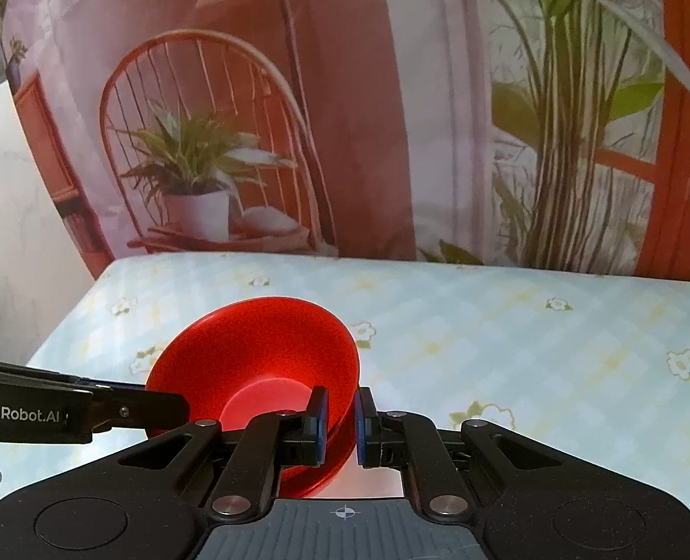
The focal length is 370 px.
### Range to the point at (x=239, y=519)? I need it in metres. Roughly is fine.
0.05 m

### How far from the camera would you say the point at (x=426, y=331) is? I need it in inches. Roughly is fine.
12 in

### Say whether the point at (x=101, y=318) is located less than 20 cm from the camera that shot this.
Nope

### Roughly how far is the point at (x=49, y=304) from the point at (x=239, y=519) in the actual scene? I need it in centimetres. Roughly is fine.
119 cm

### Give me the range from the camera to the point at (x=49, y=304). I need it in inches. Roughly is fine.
34 in

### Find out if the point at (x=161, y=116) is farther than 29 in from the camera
Nope

